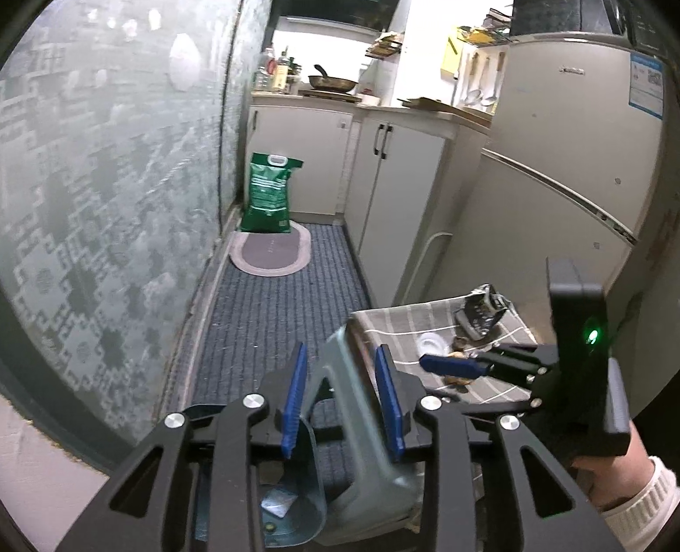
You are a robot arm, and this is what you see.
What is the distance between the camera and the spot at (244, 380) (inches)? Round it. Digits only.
27
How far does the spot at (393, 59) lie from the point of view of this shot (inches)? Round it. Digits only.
45
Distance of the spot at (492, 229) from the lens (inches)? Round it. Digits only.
19
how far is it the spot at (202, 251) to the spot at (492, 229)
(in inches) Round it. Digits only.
33
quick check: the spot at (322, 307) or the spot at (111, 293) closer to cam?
spot at (111, 293)
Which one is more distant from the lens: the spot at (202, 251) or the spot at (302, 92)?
spot at (302, 92)
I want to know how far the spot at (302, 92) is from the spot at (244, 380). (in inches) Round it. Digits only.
51
